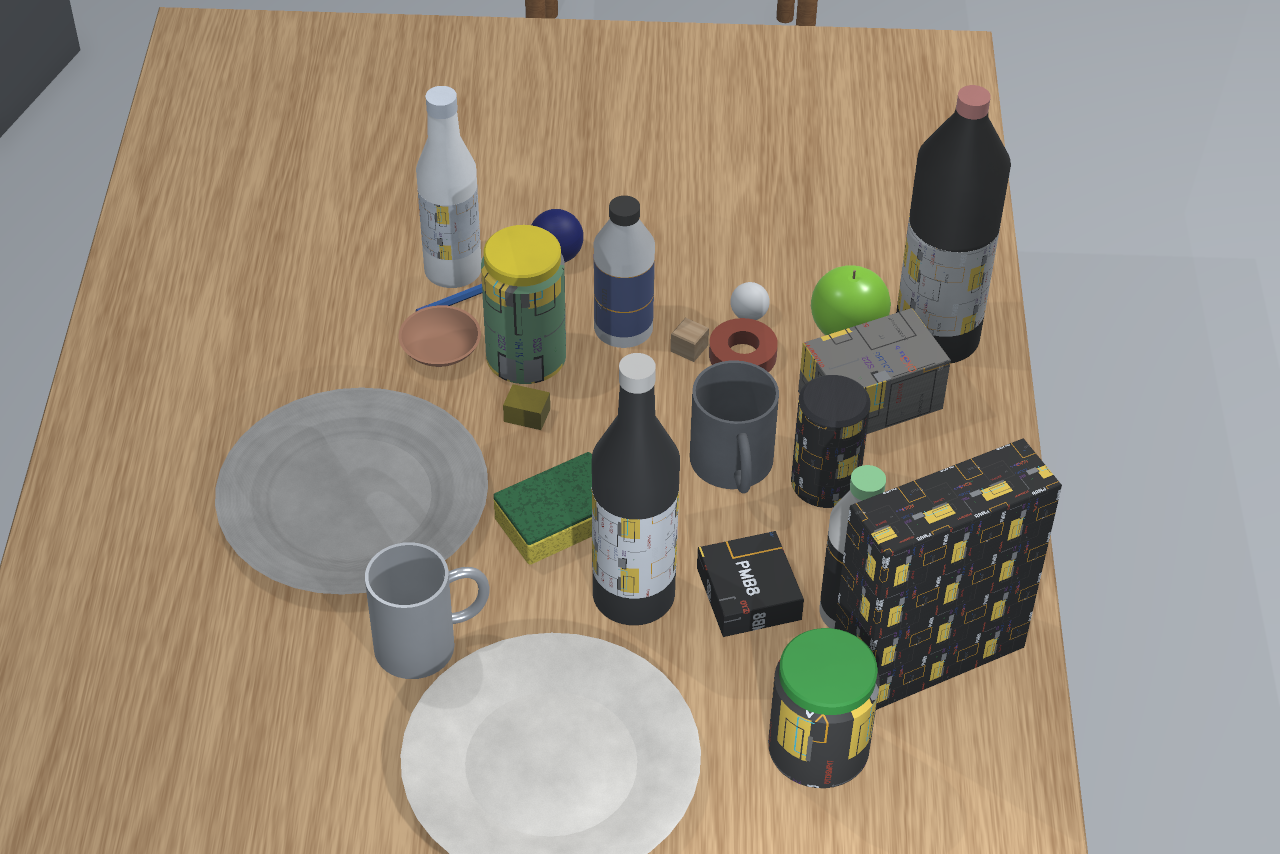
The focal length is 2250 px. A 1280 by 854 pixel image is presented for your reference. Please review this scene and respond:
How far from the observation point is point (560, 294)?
7.120 feet

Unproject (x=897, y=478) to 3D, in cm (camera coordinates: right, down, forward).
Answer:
(24.8, 5.0, 216.0)

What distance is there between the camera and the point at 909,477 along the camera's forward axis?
2161mm

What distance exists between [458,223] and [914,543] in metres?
0.674

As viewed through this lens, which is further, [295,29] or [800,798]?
[295,29]

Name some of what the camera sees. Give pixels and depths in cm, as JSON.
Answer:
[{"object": "block", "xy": [526, 407], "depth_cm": 218.4}, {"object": "mug", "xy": [733, 442], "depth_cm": 209.9}]

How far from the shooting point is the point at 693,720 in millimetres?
1948

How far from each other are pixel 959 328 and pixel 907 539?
0.463 m

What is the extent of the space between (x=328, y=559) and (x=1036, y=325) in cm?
139.9

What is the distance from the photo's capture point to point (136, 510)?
6.963 feet

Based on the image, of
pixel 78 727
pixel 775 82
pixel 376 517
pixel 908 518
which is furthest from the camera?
pixel 775 82

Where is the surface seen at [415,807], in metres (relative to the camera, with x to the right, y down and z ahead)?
(-0.188, 0.319, 1.885)

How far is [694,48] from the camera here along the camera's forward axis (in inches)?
102.30

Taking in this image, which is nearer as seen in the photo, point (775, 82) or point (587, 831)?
point (587, 831)

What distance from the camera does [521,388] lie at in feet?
7.220

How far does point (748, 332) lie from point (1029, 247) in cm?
111.4

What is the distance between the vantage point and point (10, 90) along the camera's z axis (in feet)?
11.113

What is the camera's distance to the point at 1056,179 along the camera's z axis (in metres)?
3.368
